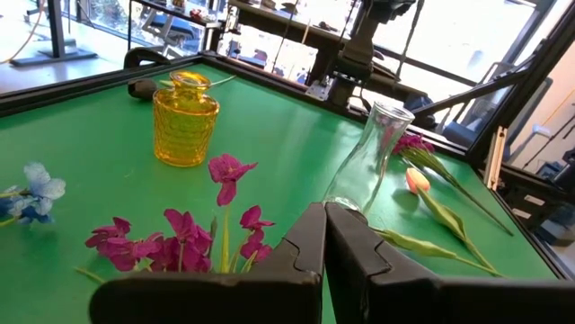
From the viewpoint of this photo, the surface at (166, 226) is 27 centimeters away.
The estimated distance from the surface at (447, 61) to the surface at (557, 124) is 120 centimeters.
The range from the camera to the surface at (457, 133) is 238 centimeters.
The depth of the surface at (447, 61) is 313 centimeters.
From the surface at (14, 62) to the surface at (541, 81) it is 329 centimeters.
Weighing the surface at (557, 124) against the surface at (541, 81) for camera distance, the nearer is the surface at (541, 81).
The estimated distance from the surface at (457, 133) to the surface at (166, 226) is 260 centimeters.
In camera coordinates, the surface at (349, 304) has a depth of 7 centimeters.
